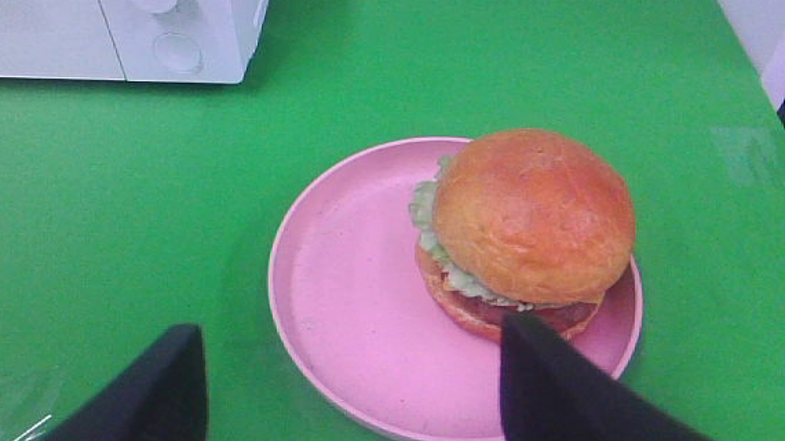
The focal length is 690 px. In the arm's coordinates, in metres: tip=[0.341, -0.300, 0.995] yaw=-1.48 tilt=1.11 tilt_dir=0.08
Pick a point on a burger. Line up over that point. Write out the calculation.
Burger: at (529, 225)
Going straight down, the gripper lands: below the picture
Gap right in the picture ≈ 0.095 m
Gap up in the picture ≈ 0.146 m
Picture right, in the arm's axes = (cos(yaw), sin(yaw)) = (cos(-1.48), sin(-1.48)) = (0.091, -0.996)
Picture up, in the arm's axes = (-sin(yaw), cos(yaw)) = (0.996, 0.091)
Move = gap right × picture right + gap up × picture up = 0.095 × (0.091, -0.996) + 0.146 × (0.996, 0.091) = (0.154, -0.081) m
Goal = tip + move = (0.341, -0.300) + (0.154, -0.081) = (0.495, -0.381) m
Distance to move = √(0.154² + (-0.081)²) = 0.174 m
Lined up before moving (within 0.02 m)? 0.174 ≥ 0.02, so no
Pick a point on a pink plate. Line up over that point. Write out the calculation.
Pink plate: at (344, 295)
Going straight down, the gripper lands: below the picture
Gap right in the picture ≈ 0.012 m
Gap up in the picture ≈ 0.174 m
Picture right, in the arm's axes = (cos(yaw), sin(yaw)) = (cos(-1.48), sin(-1.48)) = (0.091, -0.996)
Picture up, in the arm's axes = (-sin(yaw), cos(yaw)) = (0.996, 0.091)
Move = gap right × picture right + gap up × picture up = 0.012 × (0.091, -0.996) + 0.174 × (0.996, 0.091) = (0.174, 0.004) m
Goal = tip + move = (0.341, -0.300) + (0.174, 0.004) = (0.515, -0.296) m
Distance to move = √(0.174² + 0.004²) = 0.174 m
Lined up before moving (within 0.02 m)? 0.174 ≥ 0.02, so no
